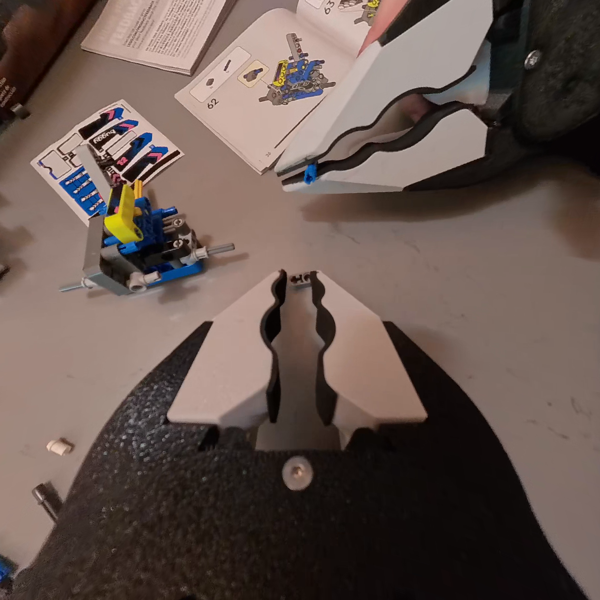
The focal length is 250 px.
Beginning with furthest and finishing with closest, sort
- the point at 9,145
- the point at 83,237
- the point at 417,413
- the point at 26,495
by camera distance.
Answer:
the point at 9,145, the point at 83,237, the point at 26,495, the point at 417,413

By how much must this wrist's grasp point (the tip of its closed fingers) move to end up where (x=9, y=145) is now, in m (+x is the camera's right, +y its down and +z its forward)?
(-0.221, -0.103, 0.039)

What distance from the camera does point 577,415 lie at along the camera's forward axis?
137mm

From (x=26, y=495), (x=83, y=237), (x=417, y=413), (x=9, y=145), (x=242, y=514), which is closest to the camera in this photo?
(x=242, y=514)

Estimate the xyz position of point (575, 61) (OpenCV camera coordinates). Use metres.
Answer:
(0.113, -0.098, 0.103)

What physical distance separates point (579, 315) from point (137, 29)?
1.302 feet

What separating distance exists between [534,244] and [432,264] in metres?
0.07

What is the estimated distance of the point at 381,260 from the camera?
0.16 metres

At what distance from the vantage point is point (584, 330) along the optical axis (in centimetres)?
14.8

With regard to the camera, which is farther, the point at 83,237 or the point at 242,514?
the point at 83,237

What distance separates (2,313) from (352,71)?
23.8 cm

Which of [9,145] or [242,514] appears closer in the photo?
[242,514]

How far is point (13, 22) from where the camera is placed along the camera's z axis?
0.18 meters

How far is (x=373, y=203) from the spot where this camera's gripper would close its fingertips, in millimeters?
76

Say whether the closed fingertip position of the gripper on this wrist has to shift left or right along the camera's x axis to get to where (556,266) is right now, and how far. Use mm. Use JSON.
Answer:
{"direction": "right", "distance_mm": 162}

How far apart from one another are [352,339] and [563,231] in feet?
0.60

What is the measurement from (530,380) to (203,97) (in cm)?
29.5

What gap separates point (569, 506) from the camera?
0.413 ft

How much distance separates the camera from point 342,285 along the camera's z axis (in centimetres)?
16.0

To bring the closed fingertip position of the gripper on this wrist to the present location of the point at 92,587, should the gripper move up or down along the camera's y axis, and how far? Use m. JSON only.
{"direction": "down", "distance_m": 0.057}

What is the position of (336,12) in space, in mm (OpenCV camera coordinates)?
(30, -237, 208)

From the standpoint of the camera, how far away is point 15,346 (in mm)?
152

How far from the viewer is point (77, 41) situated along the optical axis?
0.719 feet

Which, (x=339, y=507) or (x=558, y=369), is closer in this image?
(x=339, y=507)

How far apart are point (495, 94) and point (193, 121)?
0.642ft

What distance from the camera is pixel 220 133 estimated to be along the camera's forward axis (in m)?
0.19

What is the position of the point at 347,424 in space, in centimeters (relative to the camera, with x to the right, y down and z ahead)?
(1.3, 3.5, 7.0)
